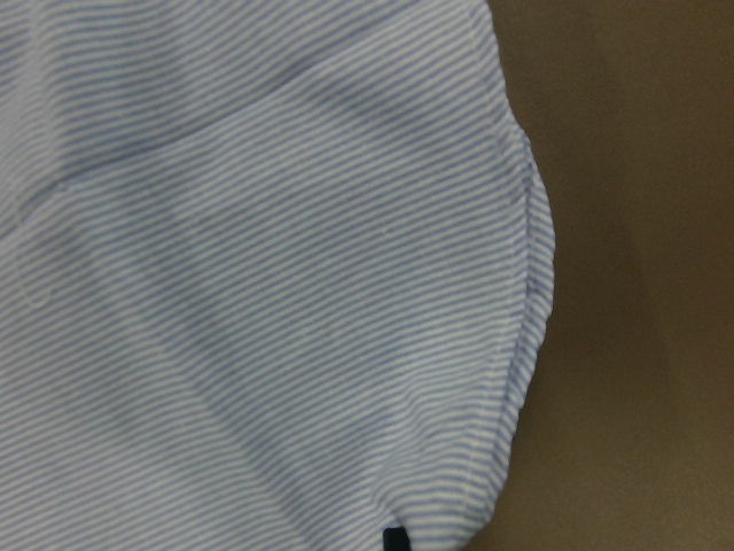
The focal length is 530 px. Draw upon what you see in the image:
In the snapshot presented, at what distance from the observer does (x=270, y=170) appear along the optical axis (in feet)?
0.515

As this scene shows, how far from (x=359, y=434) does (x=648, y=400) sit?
9.1 cm

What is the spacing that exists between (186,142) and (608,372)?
14.7cm

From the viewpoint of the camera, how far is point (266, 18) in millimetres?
151

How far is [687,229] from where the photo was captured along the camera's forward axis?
6.39 inches

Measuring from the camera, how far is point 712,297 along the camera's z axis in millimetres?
163

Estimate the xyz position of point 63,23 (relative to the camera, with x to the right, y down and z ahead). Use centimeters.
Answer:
(-8.6, -7.1, 14.9)

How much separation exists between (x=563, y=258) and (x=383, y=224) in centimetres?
5.7

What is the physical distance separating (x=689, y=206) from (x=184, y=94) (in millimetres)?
156

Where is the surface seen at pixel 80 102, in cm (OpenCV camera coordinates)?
(-8.0, -4.8, 14.8)

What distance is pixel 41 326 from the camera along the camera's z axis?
0.507 ft

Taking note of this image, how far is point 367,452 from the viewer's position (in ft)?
0.532

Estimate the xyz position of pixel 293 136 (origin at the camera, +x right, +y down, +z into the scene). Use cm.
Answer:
(-2.2, -4.1, 15.7)

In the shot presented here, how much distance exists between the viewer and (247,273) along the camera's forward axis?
160 mm

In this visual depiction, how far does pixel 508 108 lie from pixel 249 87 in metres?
0.076

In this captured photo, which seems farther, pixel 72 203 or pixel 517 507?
pixel 517 507

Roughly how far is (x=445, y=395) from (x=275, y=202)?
0.249 feet

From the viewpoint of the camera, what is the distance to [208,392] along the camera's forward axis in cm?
15.7

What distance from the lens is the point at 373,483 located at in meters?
0.160
